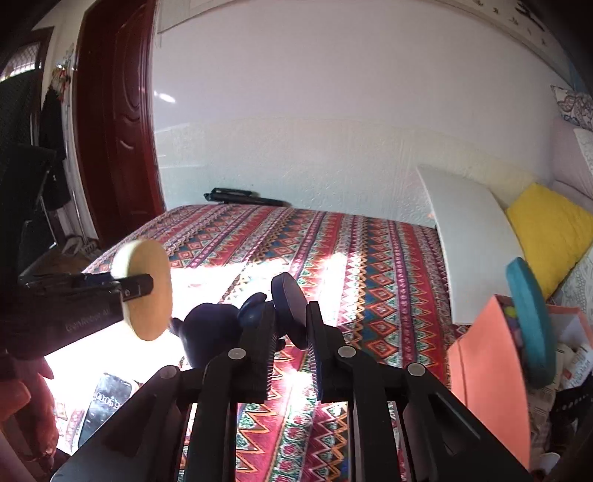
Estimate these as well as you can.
How far is the point at (x=270, y=333) from me, looking through this camera?

0.091 m.

Compare the depth of the point at (x=439, y=273) and the point at (x=247, y=86). Which is farther?

The point at (x=247, y=86).

Estimate, in the real 3D scene, the distance from the point at (x=439, y=273) to the point at (x=483, y=213).

0.267 m.

Tell me the distance from the camera to the point at (x=483, y=213).

0.465 m.

What's the camera depth reading for the point at (x=166, y=126)?

0.773 m.

